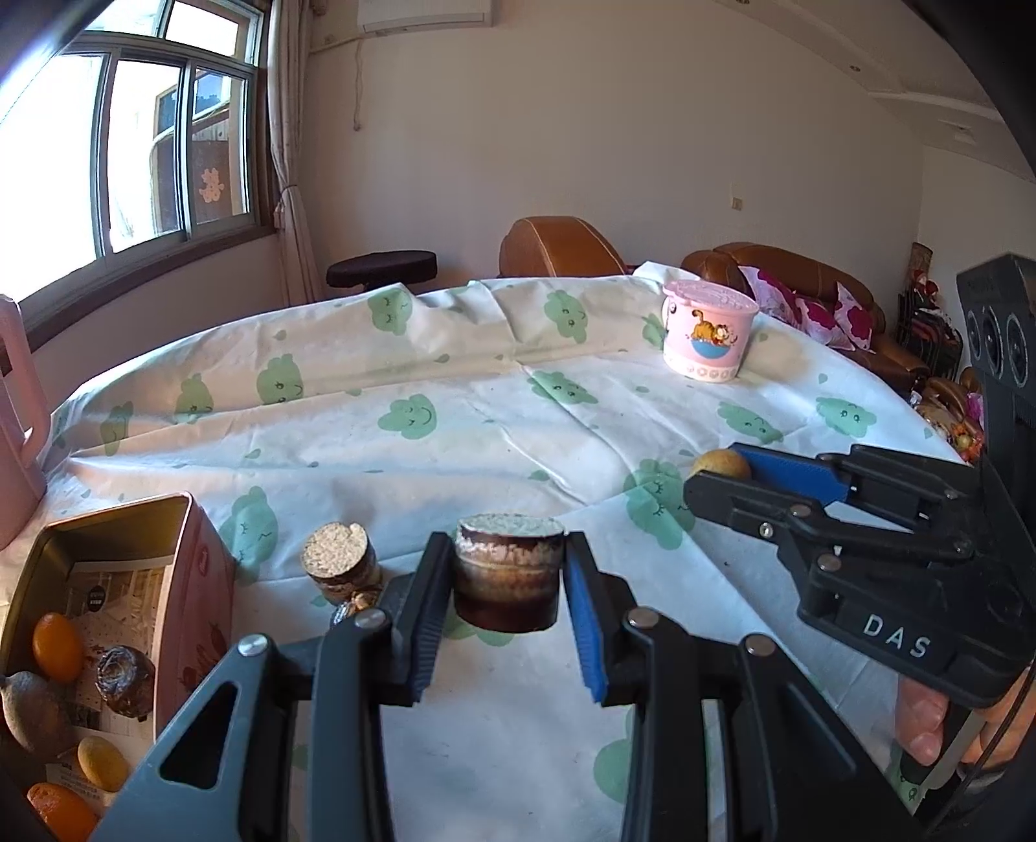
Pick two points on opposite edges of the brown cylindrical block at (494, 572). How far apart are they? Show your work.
Actual size ≈ 2.9 cm
Edge pixels: (455, 571), (559, 575)
Size in pixels = √((559 - 455)² + (575 - 571)²) = 104 px
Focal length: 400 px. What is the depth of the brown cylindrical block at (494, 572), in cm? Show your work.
Depth = focal length · actual size / size in pixels = 400 · 2.9 / 104 = 11.2 cm
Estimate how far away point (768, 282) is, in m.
1.77
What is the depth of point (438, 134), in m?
1.76
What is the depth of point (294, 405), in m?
0.29
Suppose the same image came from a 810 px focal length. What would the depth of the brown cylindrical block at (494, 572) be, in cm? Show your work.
Depth = focal length · actual size / size in pixels = 810 · 2.9 / 104 = 22.6 cm
